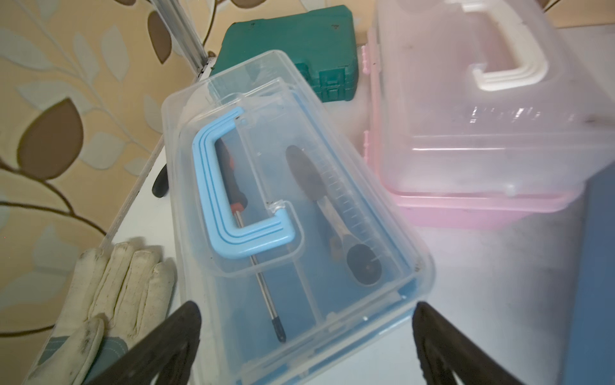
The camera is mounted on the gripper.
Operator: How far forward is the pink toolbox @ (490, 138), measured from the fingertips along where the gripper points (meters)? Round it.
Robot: 0.09
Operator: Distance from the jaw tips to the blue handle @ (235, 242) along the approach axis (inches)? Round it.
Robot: 2
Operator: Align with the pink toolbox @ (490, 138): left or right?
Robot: right
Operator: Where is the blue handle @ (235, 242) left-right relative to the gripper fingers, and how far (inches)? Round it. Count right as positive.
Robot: -2
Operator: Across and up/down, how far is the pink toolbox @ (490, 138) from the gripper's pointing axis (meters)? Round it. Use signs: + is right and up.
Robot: 0.13, 0.05
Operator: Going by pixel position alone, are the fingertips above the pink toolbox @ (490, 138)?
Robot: no
